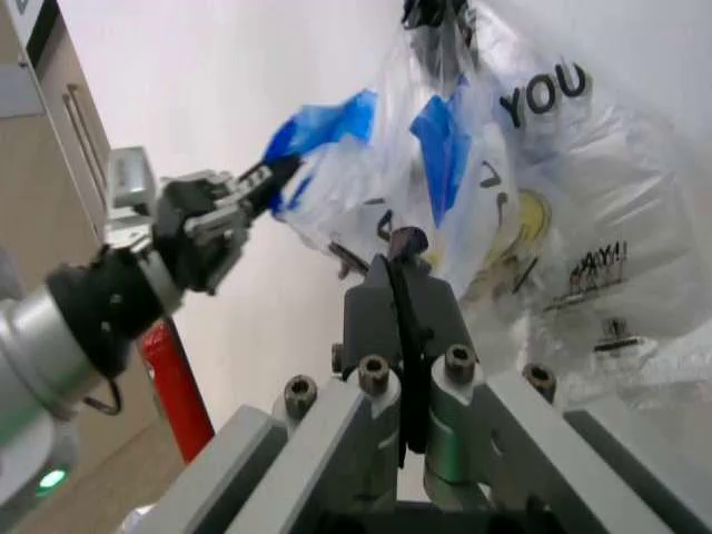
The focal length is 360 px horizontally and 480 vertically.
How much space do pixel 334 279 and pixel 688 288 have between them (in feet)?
1.448

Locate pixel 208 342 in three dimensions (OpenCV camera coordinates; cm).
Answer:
(-34.4, 13.2, 84.7)

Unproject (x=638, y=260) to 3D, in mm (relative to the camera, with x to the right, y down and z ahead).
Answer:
(278, -5, 349)

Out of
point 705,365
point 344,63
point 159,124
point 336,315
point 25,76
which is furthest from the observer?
point 25,76

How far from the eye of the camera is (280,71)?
22.20 inches

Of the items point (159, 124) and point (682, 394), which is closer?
point (682, 394)

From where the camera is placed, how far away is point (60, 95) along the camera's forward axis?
124.00 inches

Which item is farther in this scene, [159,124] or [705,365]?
[159,124]

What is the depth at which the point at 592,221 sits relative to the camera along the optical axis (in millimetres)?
361

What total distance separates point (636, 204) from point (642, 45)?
0.118 metres

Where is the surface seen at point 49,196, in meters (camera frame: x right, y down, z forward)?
(-1.497, -0.261, 1.743)

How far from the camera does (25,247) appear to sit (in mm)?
1640

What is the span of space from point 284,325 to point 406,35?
438 mm

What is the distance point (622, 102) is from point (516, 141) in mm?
101

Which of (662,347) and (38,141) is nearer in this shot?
(662,347)

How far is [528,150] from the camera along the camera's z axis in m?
0.377

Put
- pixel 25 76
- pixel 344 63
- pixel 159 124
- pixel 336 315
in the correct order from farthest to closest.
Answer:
pixel 25 76, pixel 159 124, pixel 336 315, pixel 344 63

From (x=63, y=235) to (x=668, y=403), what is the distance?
2272 mm

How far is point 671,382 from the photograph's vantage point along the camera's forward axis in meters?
0.345

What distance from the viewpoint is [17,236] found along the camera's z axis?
5.328 ft

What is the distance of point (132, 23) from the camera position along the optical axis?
0.700m

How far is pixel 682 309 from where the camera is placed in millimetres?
337

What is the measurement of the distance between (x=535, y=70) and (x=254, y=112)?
17.05 inches
